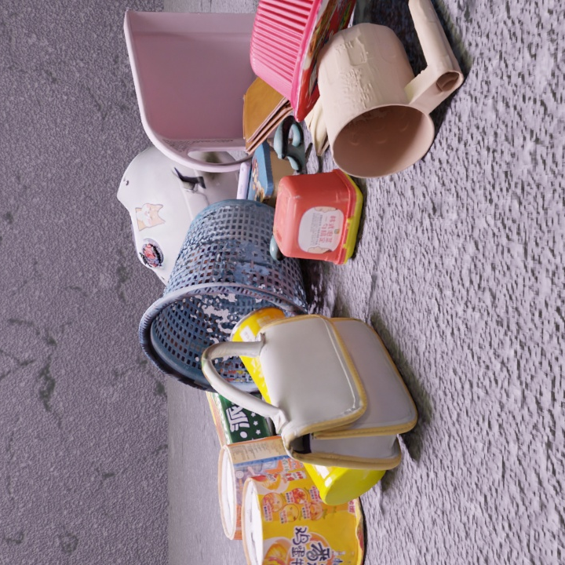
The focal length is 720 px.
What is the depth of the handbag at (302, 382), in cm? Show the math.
Edges: (211, 386), (406, 386)
True span parallel to the image plane: about 17.8 cm
Span in pixels = 406 - 211 = 195 px
Distance = focal length * true span / span in pixels = 720 * 17.8 / 195 = 65.7 cm
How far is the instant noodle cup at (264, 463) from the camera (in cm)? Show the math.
Edges: (239, 442), (239, 539)
True span parallel to the image plane: about 12.8 cm
Span in pixels = 539 - 442 = 97 px
Distance = focal length * true span / span in pixels = 720 * 12.8 / 97 = 95.0 cm
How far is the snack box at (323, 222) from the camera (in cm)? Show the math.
Edges: (337, 169), (337, 264)
True span parallel to the image plane: about 10.2 cm
Span in pixels = 264 - 169 = 95 px
Distance = focal length * true span / span in pixels = 720 * 10.2 / 95 = 77.3 cm
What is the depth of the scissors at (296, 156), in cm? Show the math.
Edges: (286, 118), (283, 257)
True span parallel to the image plane: about 16.1 cm
Span in pixels = sqrt((286 - 283)^2 + (257 - 118)^2) = 139 px
Distance = focal length * true span / span in pixels = 720 * 16.1 / 139 = 83.4 cm
